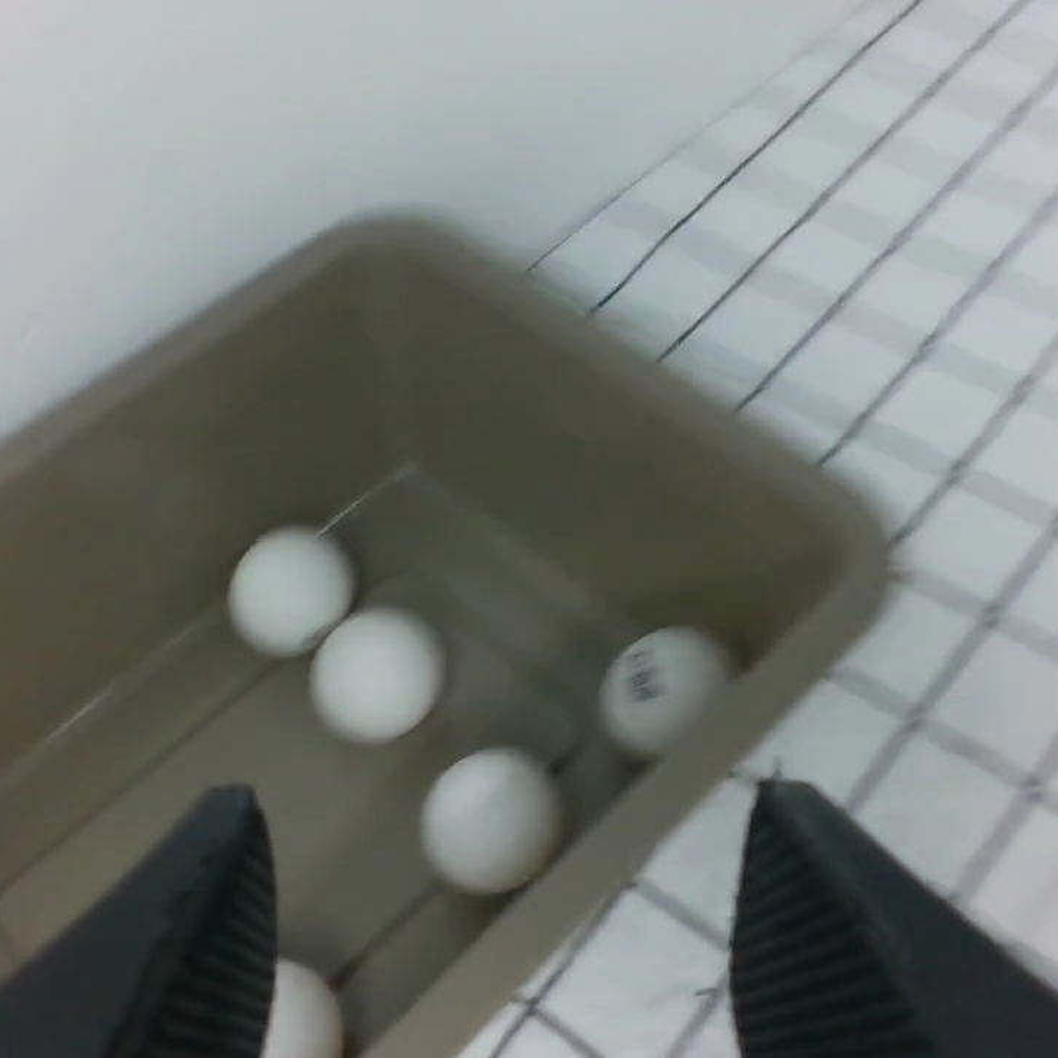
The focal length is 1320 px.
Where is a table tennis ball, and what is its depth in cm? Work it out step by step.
Location: (490, 810)
Endpoints: (427, 855), (556, 790)
Apparent span = √((556 − 427)² + (855 − 790)²) = 144 px
Actual span ≈ 4.0 cm
Distance = focal length × actual span / apparent span = 1320 × 4.0 / 144 = 36.7 cm
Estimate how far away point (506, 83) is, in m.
0.449
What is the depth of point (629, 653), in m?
0.405
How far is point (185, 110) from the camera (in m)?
0.366
